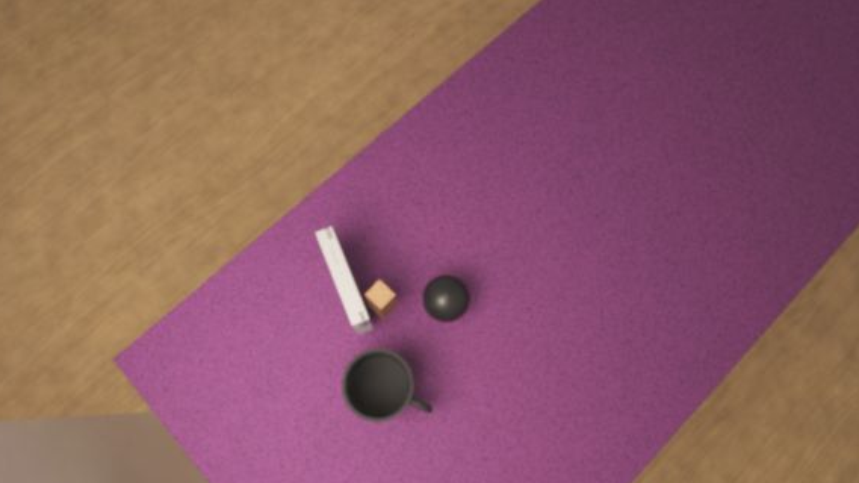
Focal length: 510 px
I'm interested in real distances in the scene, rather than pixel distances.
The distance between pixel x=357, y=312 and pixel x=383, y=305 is 34 mm.
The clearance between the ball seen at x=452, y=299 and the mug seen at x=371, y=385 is 69 mm.
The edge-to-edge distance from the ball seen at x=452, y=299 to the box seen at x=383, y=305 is 35 mm.
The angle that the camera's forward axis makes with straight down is 17°.
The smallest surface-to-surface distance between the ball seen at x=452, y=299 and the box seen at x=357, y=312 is 73 mm.
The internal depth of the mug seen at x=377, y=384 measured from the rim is 72 mm.
